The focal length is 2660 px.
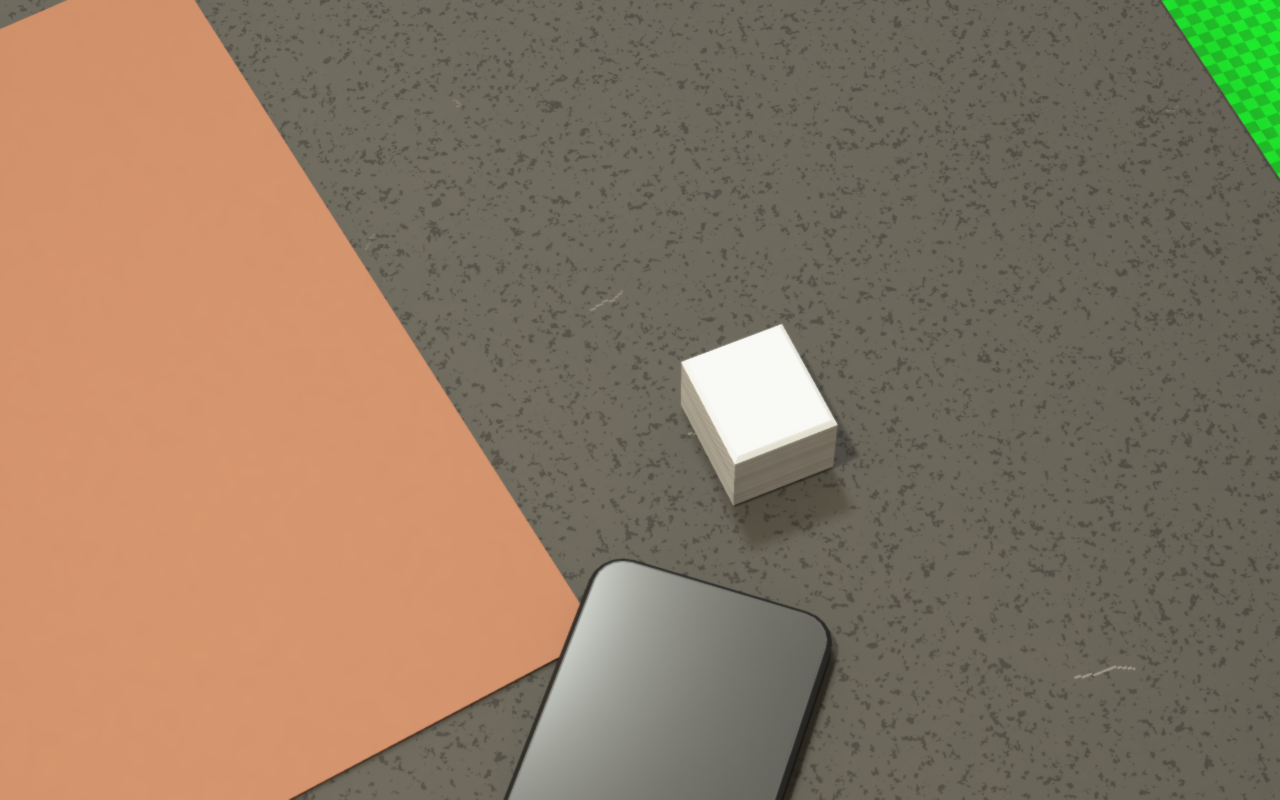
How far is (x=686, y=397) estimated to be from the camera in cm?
76.2

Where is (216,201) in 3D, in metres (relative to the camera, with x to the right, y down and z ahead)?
(-0.129, -0.061, 0.811)

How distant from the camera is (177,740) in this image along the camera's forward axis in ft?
2.359

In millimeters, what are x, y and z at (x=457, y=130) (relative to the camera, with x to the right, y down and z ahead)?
(-57, -84, 826)

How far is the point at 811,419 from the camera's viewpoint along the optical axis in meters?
0.740

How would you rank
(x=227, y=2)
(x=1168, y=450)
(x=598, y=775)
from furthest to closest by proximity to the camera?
(x=227, y=2) → (x=1168, y=450) → (x=598, y=775)

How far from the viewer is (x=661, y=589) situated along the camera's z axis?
0.734 metres

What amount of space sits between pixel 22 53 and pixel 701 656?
0.990 ft

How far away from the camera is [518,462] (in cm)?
76.4

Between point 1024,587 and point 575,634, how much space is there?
126 mm

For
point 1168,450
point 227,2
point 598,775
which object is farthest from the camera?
point 227,2

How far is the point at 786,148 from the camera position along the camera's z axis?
0.821 m

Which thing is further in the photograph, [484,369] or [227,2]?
[227,2]

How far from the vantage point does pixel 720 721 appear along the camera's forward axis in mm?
713

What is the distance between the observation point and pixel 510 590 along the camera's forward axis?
74.2 centimetres

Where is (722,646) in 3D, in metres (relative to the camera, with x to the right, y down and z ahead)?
(0.022, 0.067, 0.725)

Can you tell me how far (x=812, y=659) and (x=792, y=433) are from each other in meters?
0.063

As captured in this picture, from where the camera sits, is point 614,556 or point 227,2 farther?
point 227,2

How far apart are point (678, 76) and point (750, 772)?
0.787 feet

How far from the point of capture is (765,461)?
0.741m

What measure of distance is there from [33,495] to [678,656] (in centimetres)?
19.2

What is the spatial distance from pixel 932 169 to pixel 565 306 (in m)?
0.122
